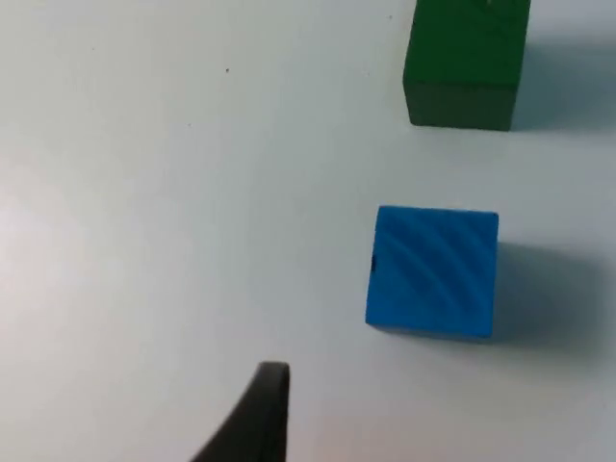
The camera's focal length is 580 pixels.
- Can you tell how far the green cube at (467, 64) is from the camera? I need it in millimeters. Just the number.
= 255
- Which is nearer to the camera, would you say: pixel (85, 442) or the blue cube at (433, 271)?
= blue cube at (433, 271)
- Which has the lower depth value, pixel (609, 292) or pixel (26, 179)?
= pixel (609, 292)
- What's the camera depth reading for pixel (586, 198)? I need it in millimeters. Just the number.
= 276
